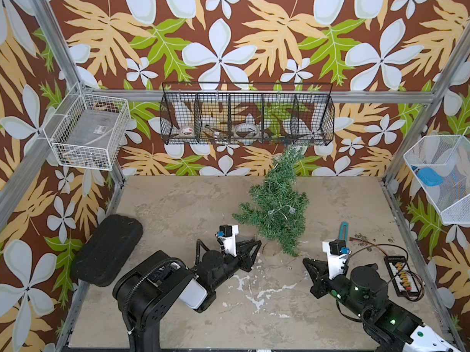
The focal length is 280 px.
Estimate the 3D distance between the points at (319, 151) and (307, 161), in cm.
6.9
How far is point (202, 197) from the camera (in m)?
1.175
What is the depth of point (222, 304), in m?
0.889
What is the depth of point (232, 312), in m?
0.871
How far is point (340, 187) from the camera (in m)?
1.211
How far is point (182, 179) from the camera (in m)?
1.252
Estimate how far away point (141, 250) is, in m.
1.010
